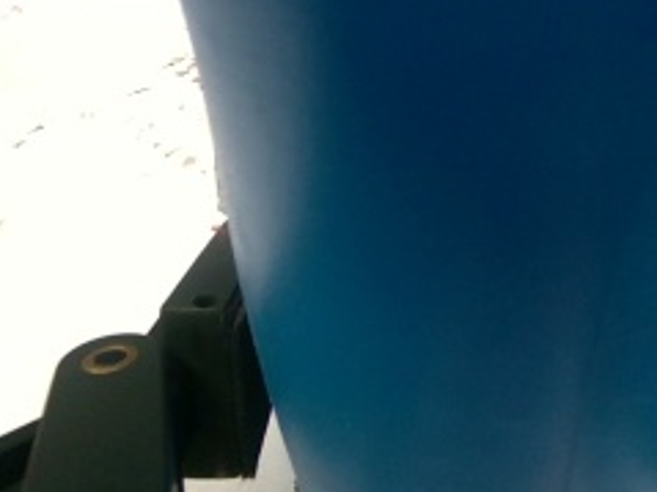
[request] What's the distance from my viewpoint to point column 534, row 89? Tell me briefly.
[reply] 3.8 cm, roughly.
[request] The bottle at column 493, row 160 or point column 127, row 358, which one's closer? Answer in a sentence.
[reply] The bottle at column 493, row 160 is closest.
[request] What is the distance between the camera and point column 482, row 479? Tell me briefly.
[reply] 6.2 cm, roughly.
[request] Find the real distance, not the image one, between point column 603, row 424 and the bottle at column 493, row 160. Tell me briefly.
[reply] 3.1 cm or so.
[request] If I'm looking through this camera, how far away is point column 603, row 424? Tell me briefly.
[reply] Looks like 5.6 cm.
